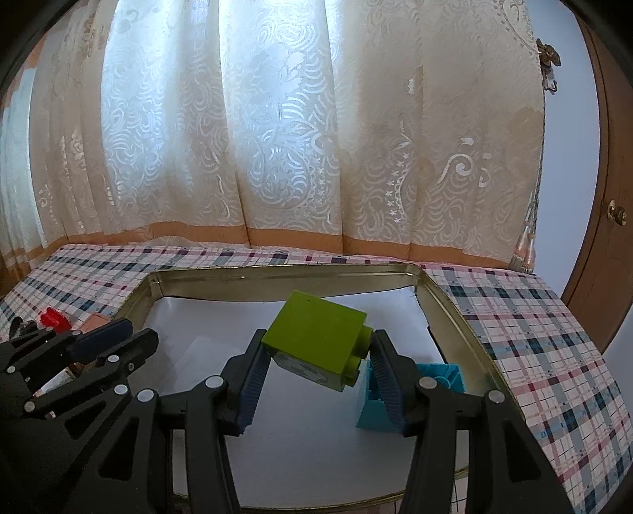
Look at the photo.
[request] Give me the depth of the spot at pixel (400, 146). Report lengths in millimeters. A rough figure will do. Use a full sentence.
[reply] The spot at pixel (400, 146) has a depth from the camera of 269 millimeters.
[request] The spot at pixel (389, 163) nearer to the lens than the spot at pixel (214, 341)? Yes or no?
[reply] no
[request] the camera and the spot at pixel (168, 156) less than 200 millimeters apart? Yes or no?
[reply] no
